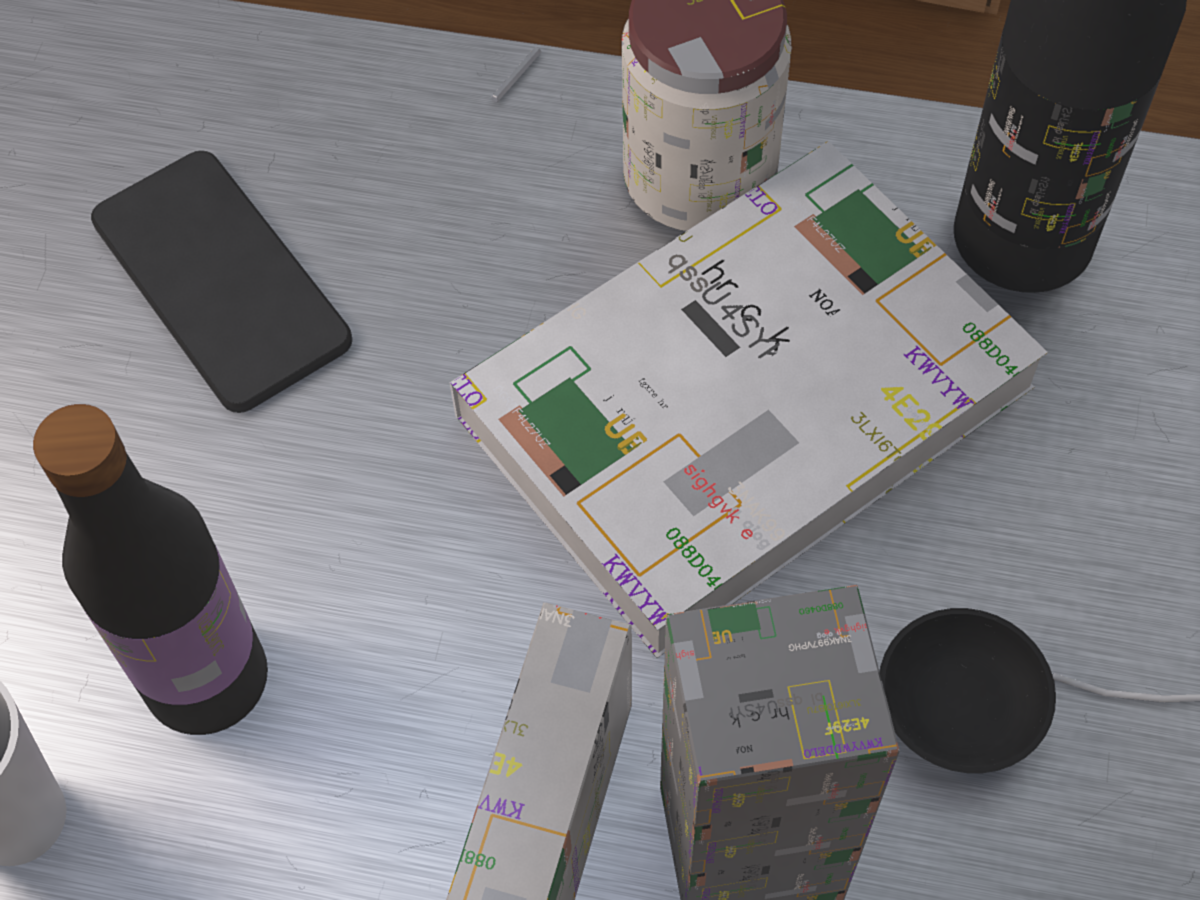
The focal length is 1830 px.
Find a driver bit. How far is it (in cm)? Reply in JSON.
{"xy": [516, 74], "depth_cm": 103.9}
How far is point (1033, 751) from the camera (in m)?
0.84
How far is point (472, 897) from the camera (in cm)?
72.0
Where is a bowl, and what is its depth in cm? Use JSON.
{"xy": [968, 690], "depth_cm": 85.6}
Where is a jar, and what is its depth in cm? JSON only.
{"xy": [702, 103], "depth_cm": 89.2}
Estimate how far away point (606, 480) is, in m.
0.88
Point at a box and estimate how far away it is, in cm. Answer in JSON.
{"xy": [772, 746], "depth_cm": 63.9}
